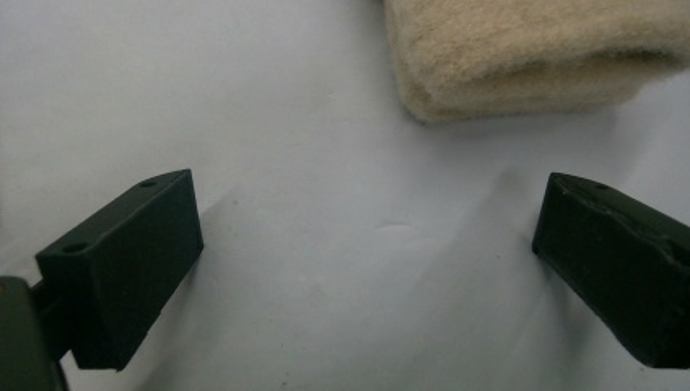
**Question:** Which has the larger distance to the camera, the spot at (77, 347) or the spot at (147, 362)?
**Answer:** spot at (147, 362)

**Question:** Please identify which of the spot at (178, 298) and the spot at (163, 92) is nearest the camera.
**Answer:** spot at (178, 298)

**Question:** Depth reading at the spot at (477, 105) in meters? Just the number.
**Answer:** 0.102

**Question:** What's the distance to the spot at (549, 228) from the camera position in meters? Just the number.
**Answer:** 0.083

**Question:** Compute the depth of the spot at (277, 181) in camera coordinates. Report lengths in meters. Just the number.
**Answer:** 0.105

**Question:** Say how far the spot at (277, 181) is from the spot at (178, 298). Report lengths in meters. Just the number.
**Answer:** 0.041

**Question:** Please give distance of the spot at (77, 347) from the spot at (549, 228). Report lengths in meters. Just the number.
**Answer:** 0.098

